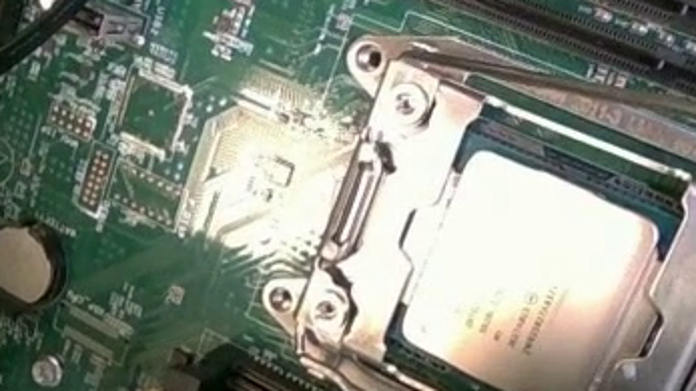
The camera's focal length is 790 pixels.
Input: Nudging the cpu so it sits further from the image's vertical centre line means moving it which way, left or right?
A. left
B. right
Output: B.
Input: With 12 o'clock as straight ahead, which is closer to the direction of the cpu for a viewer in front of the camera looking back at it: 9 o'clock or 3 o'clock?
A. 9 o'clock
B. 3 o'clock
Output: A.
